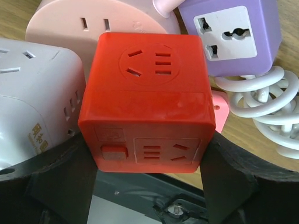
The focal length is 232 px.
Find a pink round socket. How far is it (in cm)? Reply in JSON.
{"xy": [86, 8], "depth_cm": 12.4}
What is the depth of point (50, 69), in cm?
10.3
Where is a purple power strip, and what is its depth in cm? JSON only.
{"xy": [226, 14], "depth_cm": 12.7}
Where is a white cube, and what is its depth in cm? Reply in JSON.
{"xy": [19, 95], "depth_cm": 8.8}
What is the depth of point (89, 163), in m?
0.122
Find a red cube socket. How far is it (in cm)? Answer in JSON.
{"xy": [148, 92], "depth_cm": 10.4}
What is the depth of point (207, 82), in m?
0.109
